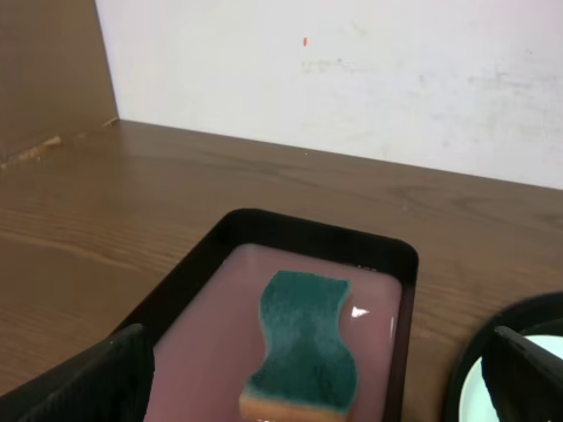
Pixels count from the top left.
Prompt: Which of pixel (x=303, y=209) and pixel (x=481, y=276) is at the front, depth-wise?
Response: Should be pixel (x=481, y=276).

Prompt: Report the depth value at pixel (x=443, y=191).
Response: Around 20.2 in.

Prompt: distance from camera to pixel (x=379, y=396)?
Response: Roughly 10.0 in.

